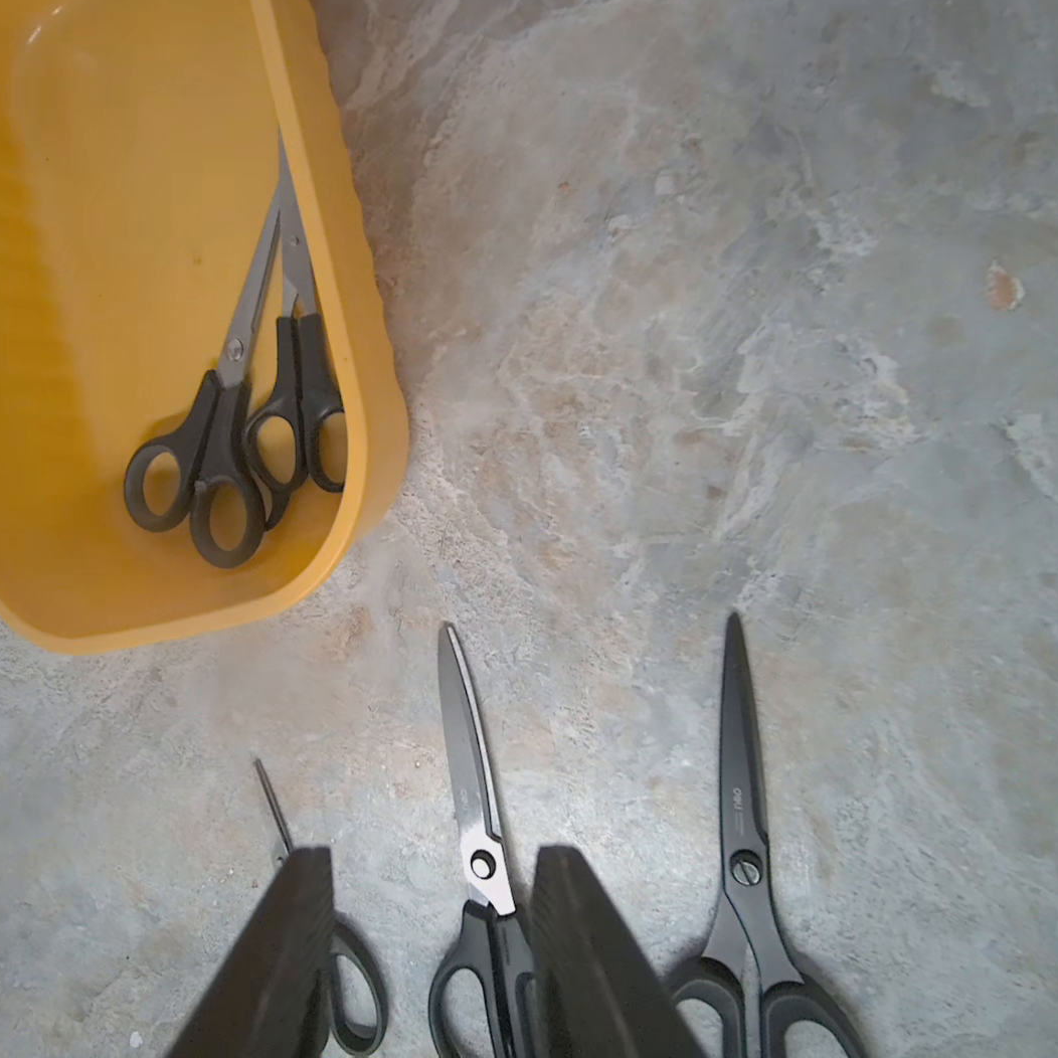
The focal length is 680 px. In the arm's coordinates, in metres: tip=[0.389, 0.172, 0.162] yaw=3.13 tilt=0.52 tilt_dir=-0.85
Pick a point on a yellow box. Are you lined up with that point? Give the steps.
Yellow box: pixel (80, 62)
Going straight down, the gripper lands at: (591, 610)
Offset right in the picture: about -0.208 m
Offset up in the picture: about 0.196 m
Picture right, in the arm's axes = (cos(yaw), sin(yaw)) = (cos(3.13), sin(3.13)) = (-1.000, 0.012)
Picture up, in the arm's axes = (-sin(yaw), cos(yaw)) = (-0.012, -1.000)
Move = offset right * picture right + offset up * picture up = -0.208 * (-1.000, 0.012) + 0.196 * (-0.012, -1.000) = (0.206, -0.198) m
Target = tip + move = (0.389, 0.172) + (0.206, -0.198) = (0.595, -0.026) m
Distance to move = sqrt(0.206^2 + (-0.198)^2) = 0.286 m
Lined up (within 0.02 m)? 0.286 >= 0.02, so no
